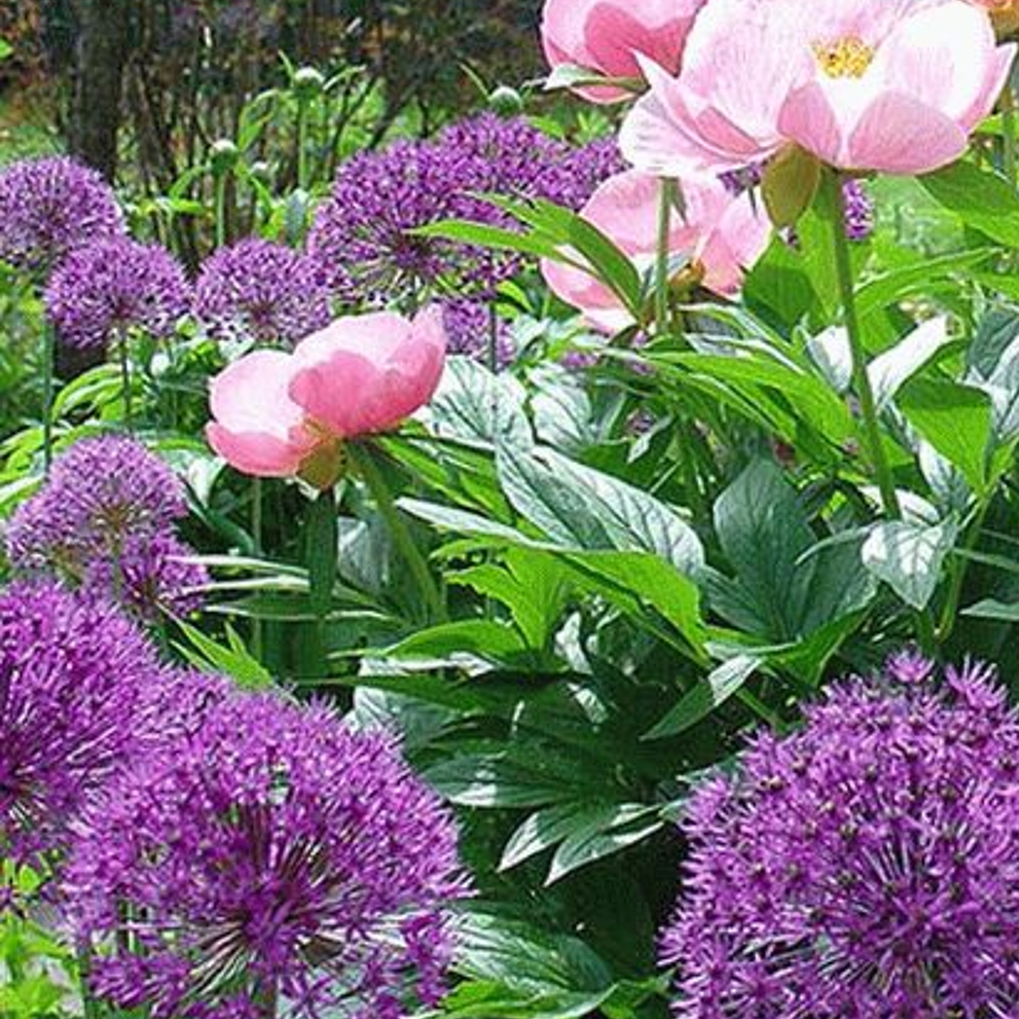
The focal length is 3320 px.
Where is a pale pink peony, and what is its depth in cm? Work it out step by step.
Position in the image: (821, 75)
Opposite edges: (632, 110), (1010, 55)
Size in pixels = √((1010 - 632)² + (110 - 55)²) = 382 px
Physical size ≈ 12.2 cm
Distance = focal length × physical size / size in pixels = 3320 × 12.2 / 382 = 106.0 cm
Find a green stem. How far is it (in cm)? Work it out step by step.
Position in the image: (858, 346)
Opposite edges: (826, 175), (891, 518)
Size in pixels = √((891 - 826)² + (518 - 175)²) = 349 px
Physical size ≈ 11.3 cm
Distance = focal length × physical size / size in pixels = 3320 × 11.3 / 349 = 107.5 cm
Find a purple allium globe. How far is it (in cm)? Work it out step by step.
Position in the image: (267, 878)
Opposite edges: (63, 873), (466, 888)
Size in pixels = √((466 - 63)² + (888 - 873)²) = 403 px
Physical size ≈ 10.5 cm
Distance = focal length × physical size / size in pixels = 3320 × 10.5 / 403 = 86.5 cm
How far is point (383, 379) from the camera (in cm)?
113.4
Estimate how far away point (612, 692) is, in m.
1.132
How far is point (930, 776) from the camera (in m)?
0.883
